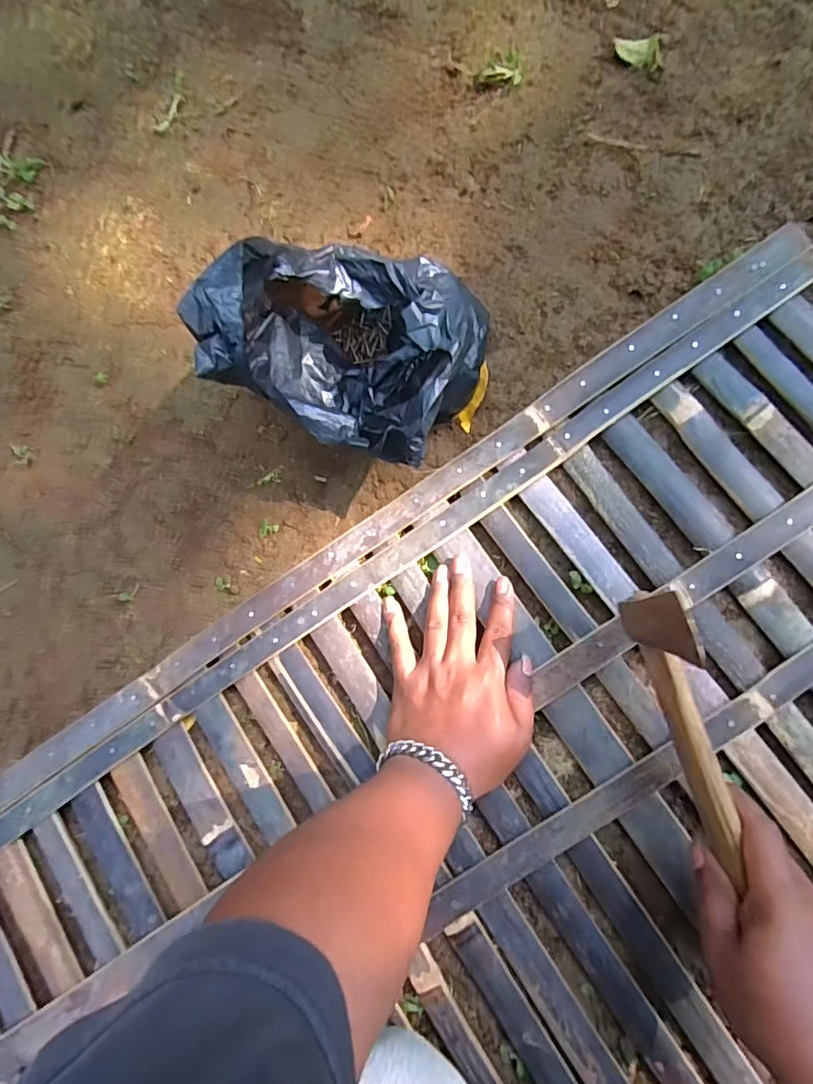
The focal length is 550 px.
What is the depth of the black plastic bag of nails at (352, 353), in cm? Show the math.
Opposite edges: (180, 298), (478, 384)
Real size ≈ 23.2 cm
Apparent size = √((478 - 180)² + (384 - 298)²) = 310 px
Distance from the camera = focal length × real size / apparent size = 550 × 23.2 / 310 = 41.2 cm
